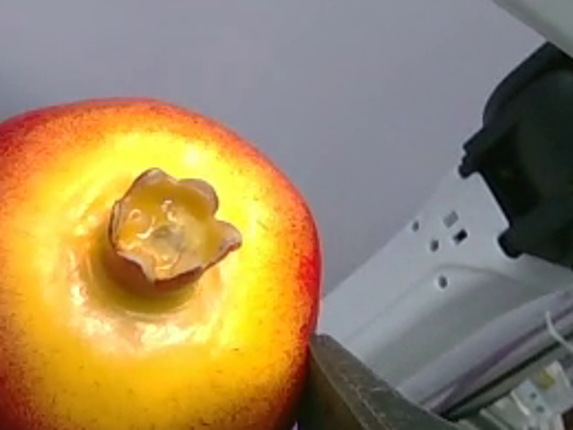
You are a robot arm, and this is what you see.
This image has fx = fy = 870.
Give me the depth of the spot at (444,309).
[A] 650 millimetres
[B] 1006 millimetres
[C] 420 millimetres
C
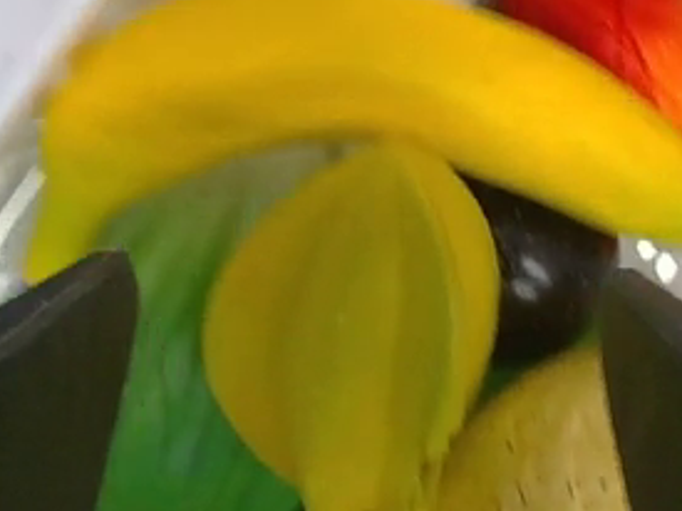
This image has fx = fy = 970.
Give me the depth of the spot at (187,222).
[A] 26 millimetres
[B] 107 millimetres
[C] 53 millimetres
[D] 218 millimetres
D
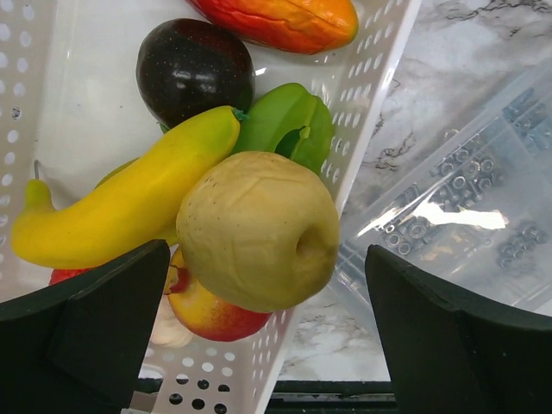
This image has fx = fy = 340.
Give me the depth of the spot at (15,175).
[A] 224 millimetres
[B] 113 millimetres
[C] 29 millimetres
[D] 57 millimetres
A
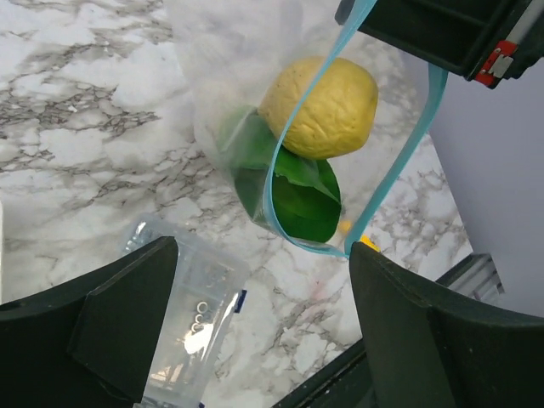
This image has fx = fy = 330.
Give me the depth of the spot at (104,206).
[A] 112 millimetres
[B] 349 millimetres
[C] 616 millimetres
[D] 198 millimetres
B
